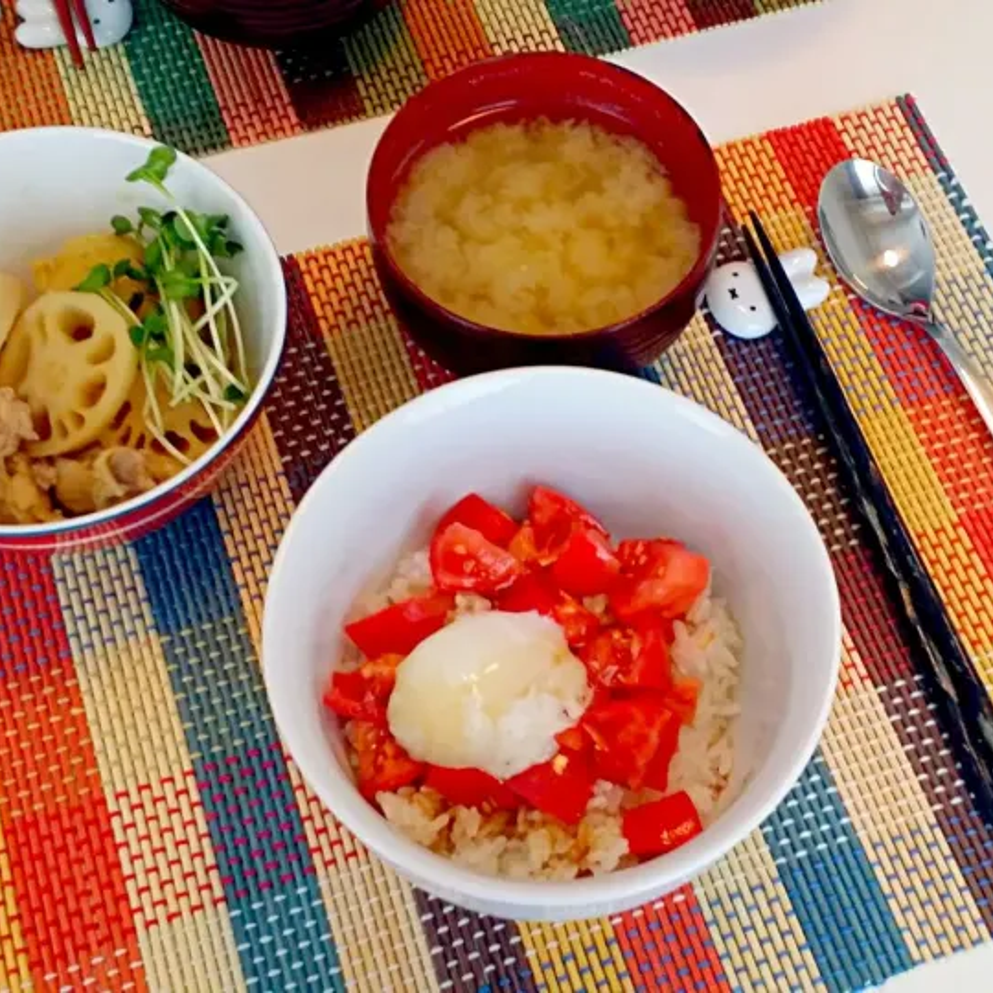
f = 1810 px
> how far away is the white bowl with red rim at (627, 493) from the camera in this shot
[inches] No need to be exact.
20
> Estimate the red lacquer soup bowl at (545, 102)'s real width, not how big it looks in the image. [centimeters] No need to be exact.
10
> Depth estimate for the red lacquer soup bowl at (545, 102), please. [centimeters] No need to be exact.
54
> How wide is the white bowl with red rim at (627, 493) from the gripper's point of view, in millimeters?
150
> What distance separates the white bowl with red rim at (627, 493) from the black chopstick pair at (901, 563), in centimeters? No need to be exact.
9
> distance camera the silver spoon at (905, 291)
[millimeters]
577
